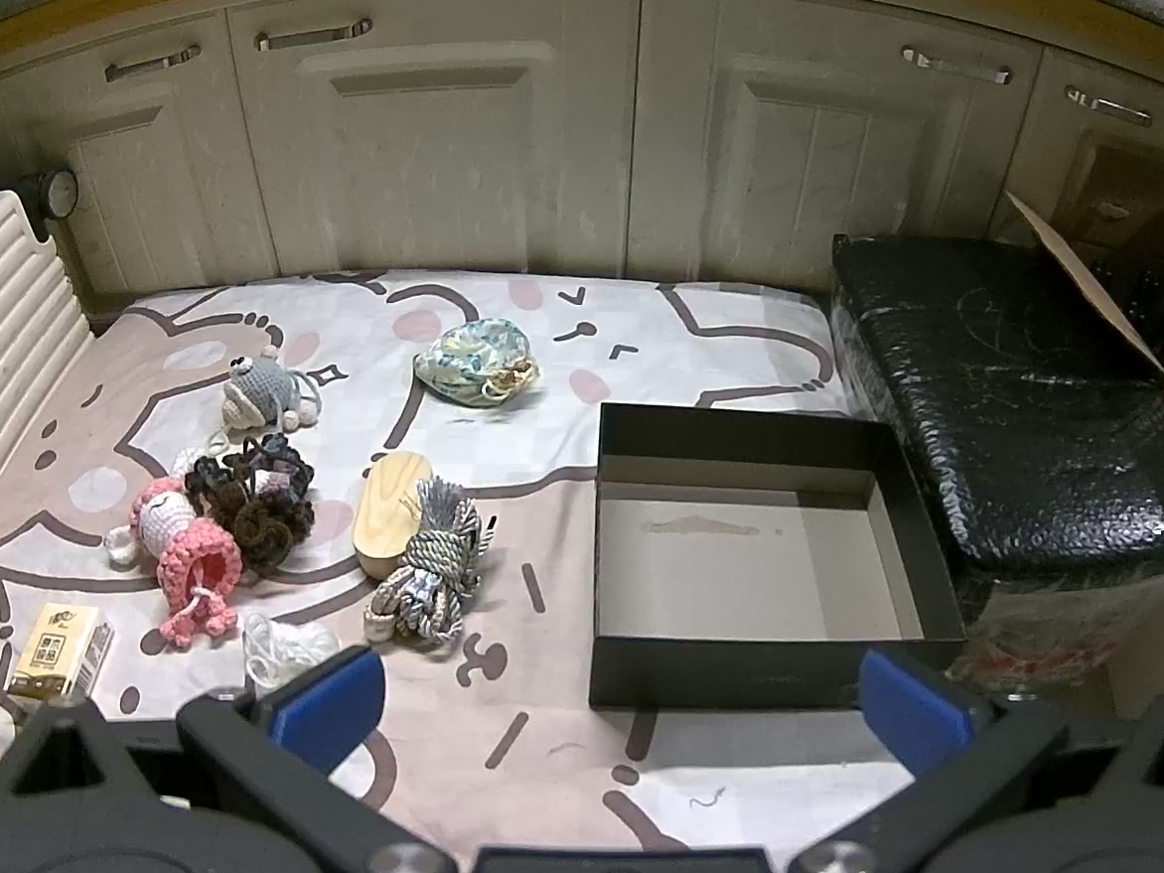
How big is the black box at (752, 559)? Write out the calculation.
Physical span ≈ 21.6 cm
Edges: (596, 554), (946, 567)
Span in the image = sqrt((946 - 596)^2 + (567 - 554)^2) = 350 px
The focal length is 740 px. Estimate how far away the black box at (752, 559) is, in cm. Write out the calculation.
Depth = focal length * physical span / span in the image = 740 * 21.6 / 350 = 45.7 cm
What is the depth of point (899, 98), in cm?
55.0
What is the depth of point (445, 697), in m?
0.390
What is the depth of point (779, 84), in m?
0.547
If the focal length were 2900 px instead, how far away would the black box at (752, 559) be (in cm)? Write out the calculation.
Depth = focal length * physical span / span in the image = 2900 * 21.6 / 350 = 179.0 cm
